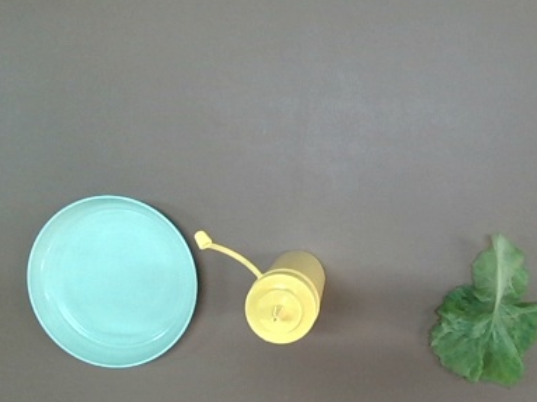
- Turned upside down by a half turn, would the image show the green lettuce leaf at column 485, row 328 in its left half?
- Yes.
- A person stands across from the camera looking straight at it. To that person, is the green lettuce leaf at column 485, row 328 on the left or right side of the yellow squeeze bottle at column 282, row 303?
- Left.
